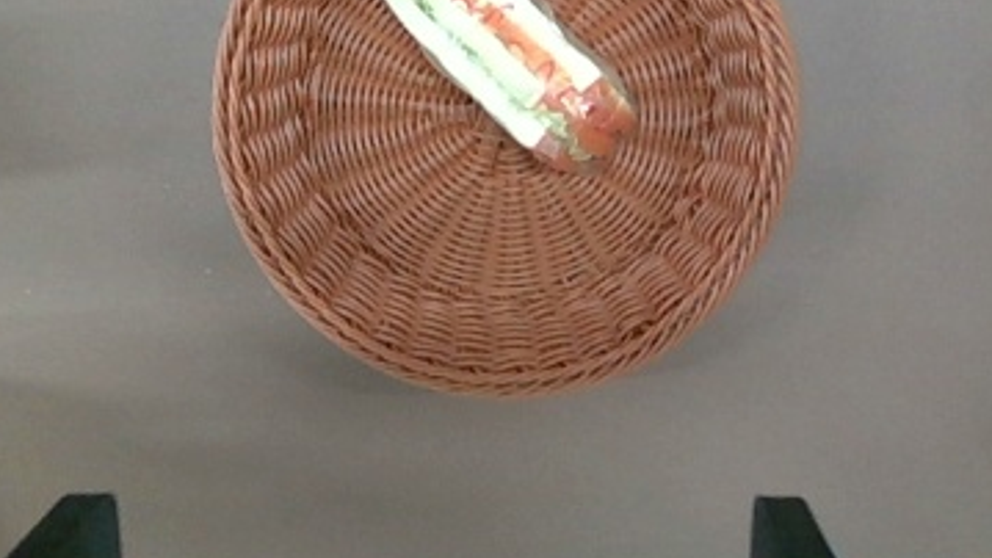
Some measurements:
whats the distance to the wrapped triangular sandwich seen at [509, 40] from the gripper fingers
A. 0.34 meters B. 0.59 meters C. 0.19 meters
A. 0.34 meters
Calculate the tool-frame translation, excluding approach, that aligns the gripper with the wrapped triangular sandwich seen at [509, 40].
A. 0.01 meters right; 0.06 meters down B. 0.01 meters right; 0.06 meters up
B. 0.01 meters right; 0.06 meters up
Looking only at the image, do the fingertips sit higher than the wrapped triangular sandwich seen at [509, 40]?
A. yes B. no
B. no
